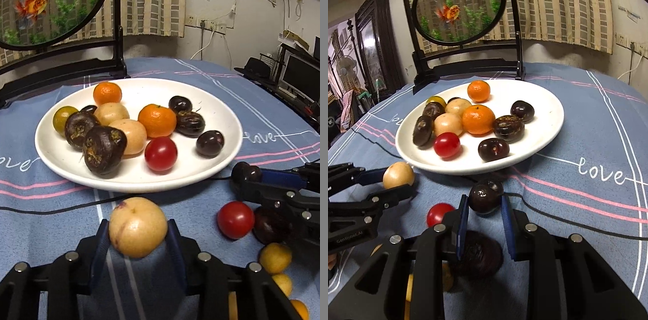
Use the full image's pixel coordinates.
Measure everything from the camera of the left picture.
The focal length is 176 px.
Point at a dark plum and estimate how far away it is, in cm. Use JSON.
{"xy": [246, 172], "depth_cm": 13.5}
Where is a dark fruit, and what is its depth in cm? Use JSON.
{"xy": [269, 228], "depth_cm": 11.0}
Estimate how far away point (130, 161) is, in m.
0.18
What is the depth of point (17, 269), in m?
0.06
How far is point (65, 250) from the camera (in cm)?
12.1
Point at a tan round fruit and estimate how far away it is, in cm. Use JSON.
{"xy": [137, 227], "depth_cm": 10.5}
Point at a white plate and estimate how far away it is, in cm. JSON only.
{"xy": [202, 102], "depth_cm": 24.7}
